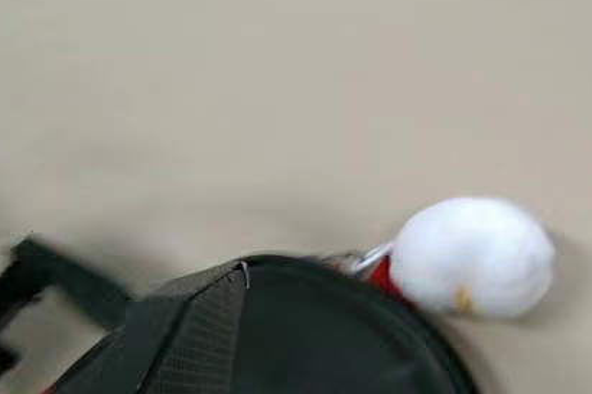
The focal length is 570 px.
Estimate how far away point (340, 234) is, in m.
0.285
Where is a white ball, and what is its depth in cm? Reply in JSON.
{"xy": [468, 254], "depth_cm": 22.5}
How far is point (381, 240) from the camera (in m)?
0.280
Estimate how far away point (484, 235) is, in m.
0.224
